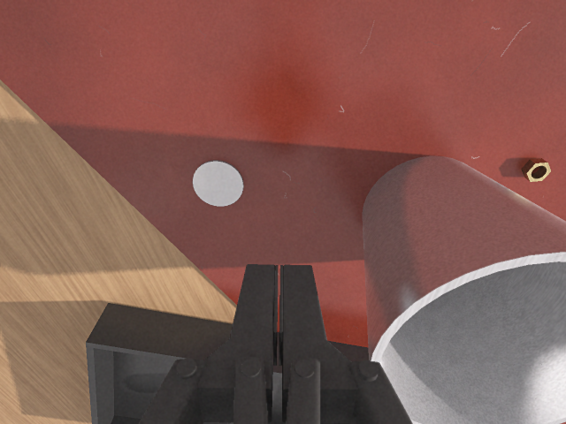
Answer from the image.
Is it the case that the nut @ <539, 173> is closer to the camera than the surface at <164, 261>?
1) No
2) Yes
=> 2
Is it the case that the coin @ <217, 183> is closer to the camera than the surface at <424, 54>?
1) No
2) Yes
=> 1
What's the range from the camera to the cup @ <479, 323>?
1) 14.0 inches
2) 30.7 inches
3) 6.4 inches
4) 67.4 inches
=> 3
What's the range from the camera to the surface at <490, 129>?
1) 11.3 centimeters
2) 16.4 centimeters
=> 2
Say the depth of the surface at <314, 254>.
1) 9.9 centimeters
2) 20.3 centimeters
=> 2
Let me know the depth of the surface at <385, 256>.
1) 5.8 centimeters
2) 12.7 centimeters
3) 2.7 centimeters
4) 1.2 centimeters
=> 2
